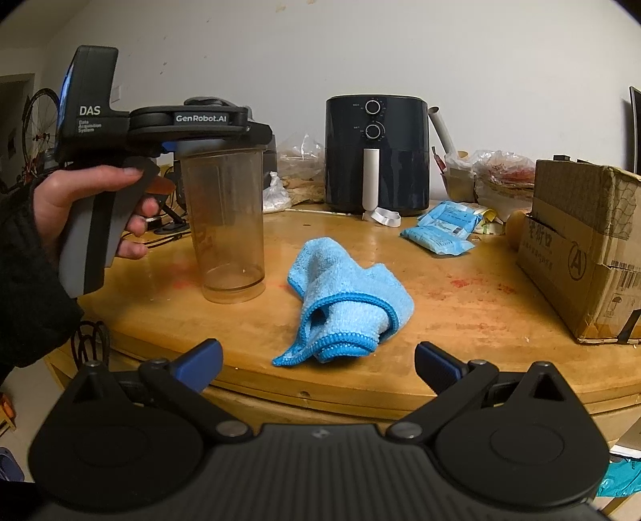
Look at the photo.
Of the pair the point at (522, 95) and the point at (113, 163), the one farther out is the point at (522, 95).
Between the point at (446, 374) and the point at (434, 226), the one closer to the camera is the point at (446, 374).
The point at (408, 299) appears at a camera distance of 25.5cm.
Measured from the camera, the point at (282, 374) is 20.7cm away.
The camera sees the point at (392, 118) at a depth of 59.6cm.
The distance from the point at (446, 374) to the point at (434, 226) is 46.9cm.
